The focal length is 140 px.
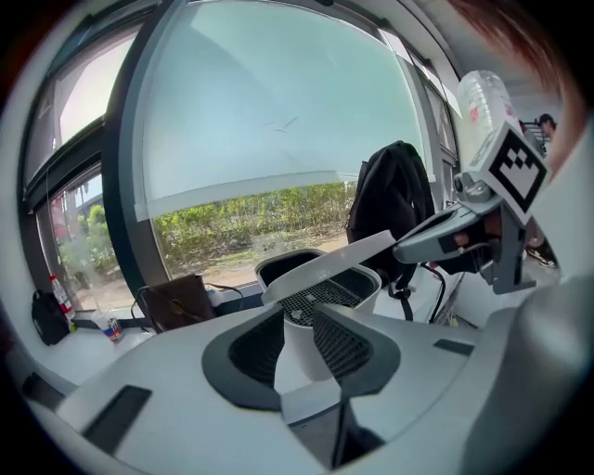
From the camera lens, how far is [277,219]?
48.8cm

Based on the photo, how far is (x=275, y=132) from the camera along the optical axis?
1.325 feet

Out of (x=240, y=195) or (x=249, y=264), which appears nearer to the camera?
(x=240, y=195)

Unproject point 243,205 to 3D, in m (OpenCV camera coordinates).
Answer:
(-0.180, -0.099, 0.434)

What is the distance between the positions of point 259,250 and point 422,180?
60.8 centimetres

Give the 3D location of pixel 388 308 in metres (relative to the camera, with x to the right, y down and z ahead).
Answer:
(0.264, 0.215, 0.348)

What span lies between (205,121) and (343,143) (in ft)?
1.676

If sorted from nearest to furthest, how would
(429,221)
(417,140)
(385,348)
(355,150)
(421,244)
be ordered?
(385,348) → (421,244) → (429,221) → (355,150) → (417,140)

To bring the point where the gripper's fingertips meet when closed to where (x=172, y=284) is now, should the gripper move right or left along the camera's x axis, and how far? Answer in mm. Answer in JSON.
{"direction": "left", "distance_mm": 315}

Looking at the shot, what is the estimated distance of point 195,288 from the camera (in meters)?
0.292

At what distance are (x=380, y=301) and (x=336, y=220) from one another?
1.139 feet

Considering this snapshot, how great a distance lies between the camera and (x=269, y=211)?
1.547ft

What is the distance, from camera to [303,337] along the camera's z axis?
0.143 metres

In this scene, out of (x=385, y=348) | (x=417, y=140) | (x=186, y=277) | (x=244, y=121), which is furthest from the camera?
(x=417, y=140)

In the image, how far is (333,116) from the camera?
46.3 centimetres

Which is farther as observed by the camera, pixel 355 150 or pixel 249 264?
pixel 355 150

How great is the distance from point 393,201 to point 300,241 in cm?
36.8

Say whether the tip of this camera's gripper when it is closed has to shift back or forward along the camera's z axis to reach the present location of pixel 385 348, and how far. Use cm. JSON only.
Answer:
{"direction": "back", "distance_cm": 6.0}

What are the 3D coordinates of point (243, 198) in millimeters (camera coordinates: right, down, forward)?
(-178, -122, 426)

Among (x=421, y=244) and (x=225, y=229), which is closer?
(x=421, y=244)

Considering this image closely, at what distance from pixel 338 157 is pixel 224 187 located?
43.5 centimetres

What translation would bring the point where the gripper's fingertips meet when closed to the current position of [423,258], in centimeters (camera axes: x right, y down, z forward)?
(11.9, -3.1, 0.5)

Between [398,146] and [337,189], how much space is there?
272 mm

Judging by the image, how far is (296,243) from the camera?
1.748 ft

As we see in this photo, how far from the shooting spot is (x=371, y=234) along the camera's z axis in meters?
0.414

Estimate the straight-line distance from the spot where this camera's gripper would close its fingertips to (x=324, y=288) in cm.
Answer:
19.3

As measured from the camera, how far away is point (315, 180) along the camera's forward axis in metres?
0.489
